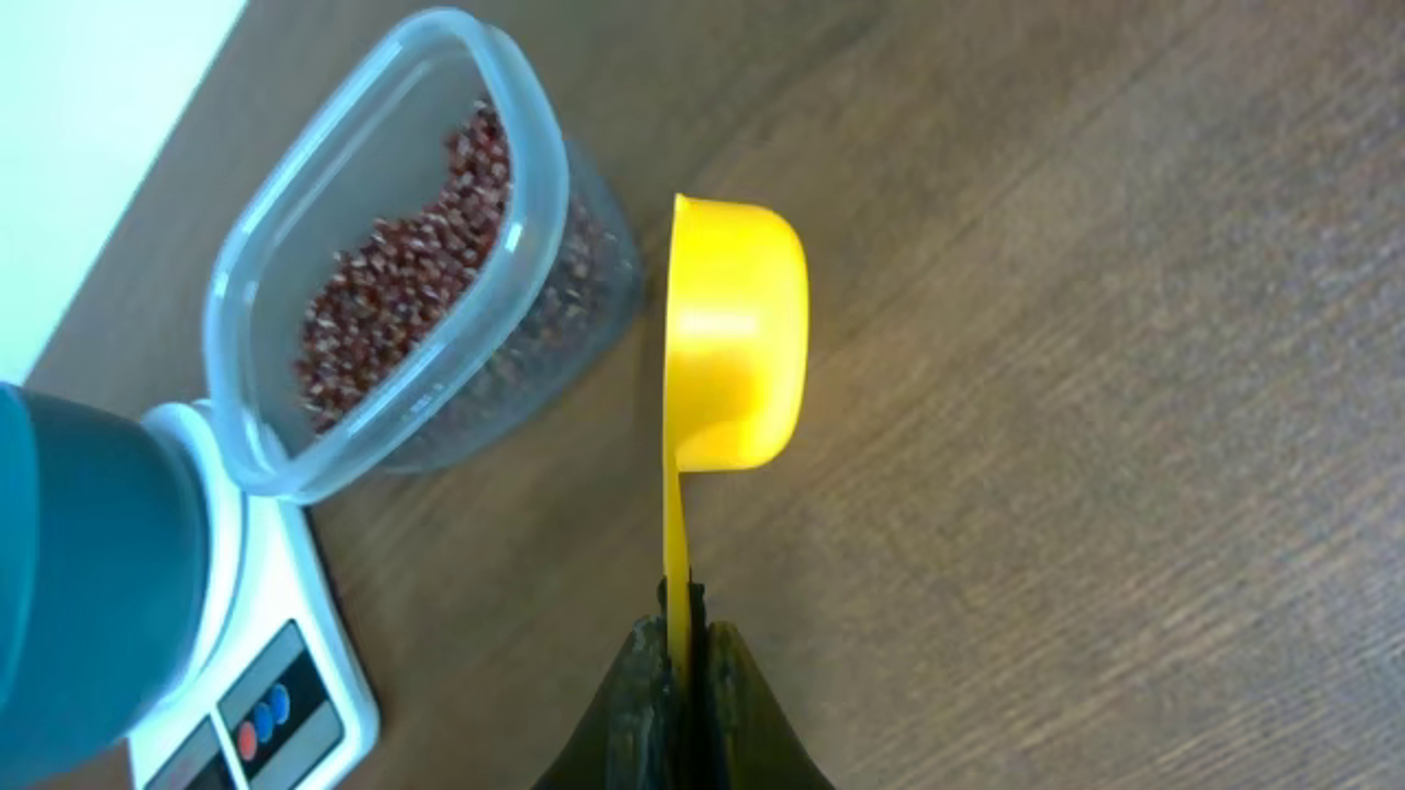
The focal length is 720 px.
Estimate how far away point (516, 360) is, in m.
0.222
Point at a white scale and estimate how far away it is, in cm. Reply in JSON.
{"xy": [260, 723], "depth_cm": 29.6}
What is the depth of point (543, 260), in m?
0.184
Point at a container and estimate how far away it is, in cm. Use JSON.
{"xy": [339, 154], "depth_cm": 24.7}
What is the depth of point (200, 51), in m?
0.493
